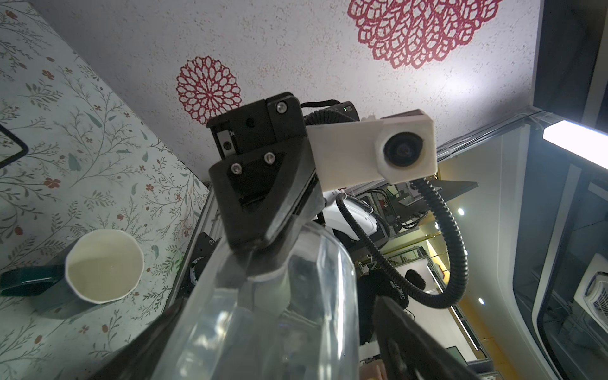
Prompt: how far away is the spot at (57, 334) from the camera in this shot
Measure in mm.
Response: 274 mm

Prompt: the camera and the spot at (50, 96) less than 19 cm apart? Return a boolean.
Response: false

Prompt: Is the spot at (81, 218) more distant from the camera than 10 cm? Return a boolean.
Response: true

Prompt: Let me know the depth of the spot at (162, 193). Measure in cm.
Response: 51.1 cm

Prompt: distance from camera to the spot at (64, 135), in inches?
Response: 14.8 in

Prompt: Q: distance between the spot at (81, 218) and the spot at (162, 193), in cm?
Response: 17.1 cm

